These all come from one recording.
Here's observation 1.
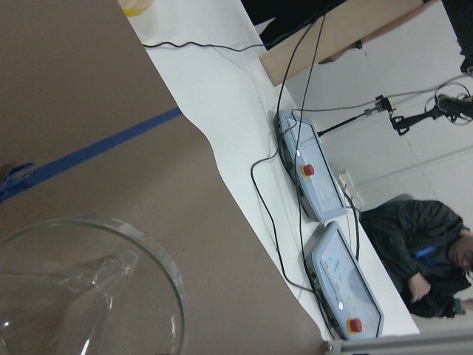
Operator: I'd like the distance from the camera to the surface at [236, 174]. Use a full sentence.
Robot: The surface at [236, 174] has a depth from the camera of 68.1 cm.
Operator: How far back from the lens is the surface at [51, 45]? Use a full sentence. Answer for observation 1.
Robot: The surface at [51, 45] sits 28.7 cm from the camera.
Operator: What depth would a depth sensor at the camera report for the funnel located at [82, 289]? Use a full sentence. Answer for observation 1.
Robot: The distance from the camera to the funnel located at [82, 289] is 23.6 cm.
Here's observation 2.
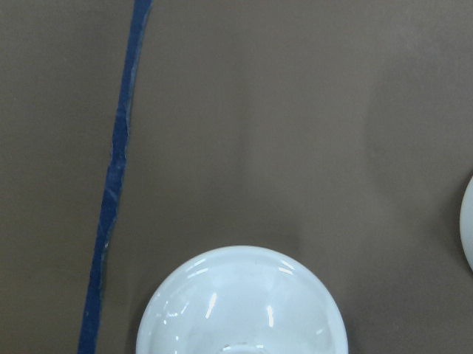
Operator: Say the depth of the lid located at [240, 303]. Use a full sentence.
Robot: In camera coordinates, the lid located at [240, 303] has a depth of 17.8 cm.
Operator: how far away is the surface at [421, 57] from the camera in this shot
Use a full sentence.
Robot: Along the camera's viewing axis, the surface at [421, 57] is 19.1 cm out.
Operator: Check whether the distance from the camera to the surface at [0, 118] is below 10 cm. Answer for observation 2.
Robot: No.
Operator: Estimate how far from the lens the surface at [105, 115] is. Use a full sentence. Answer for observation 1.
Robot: The surface at [105, 115] has a depth from the camera of 30.6 cm.
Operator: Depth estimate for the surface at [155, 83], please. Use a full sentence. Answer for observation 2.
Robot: From where the picture was taken, the surface at [155, 83] is about 19.1 cm away.
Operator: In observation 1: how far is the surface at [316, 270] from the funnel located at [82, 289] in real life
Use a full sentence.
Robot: The surface at [316, 270] lies at a distance from the funnel located at [82, 289] of about 57.8 cm.
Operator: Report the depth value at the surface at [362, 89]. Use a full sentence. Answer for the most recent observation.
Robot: Seen from the camera, the surface at [362, 89] lies at a depth of 19.1 cm.
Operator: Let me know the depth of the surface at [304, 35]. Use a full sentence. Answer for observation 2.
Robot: Seen from the camera, the surface at [304, 35] lies at a depth of 19.1 cm.
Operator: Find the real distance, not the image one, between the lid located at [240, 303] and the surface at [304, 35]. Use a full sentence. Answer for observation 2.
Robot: Measured point to point, the lid located at [240, 303] and the surface at [304, 35] are 14.9 cm apart.
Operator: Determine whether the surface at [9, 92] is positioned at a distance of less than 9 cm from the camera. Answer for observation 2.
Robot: No.
